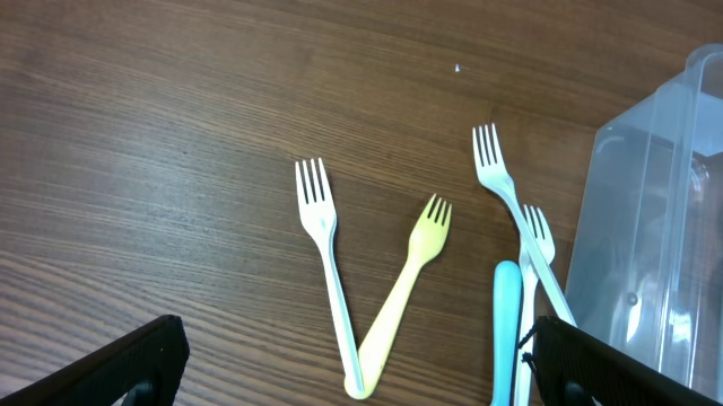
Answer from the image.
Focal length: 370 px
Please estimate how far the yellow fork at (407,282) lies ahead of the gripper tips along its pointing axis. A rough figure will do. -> 147 mm
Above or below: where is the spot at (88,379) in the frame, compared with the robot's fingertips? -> Below
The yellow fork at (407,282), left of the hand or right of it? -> Right
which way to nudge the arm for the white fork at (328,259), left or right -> Left
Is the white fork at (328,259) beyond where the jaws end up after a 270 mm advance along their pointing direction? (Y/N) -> N
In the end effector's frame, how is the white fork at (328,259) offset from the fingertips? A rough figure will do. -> Left by 24 mm, down by 79 mm and forward by 147 mm
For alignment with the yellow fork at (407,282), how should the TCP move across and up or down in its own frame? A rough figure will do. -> Right by 34 mm and down by 99 mm
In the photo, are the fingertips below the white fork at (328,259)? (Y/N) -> Y
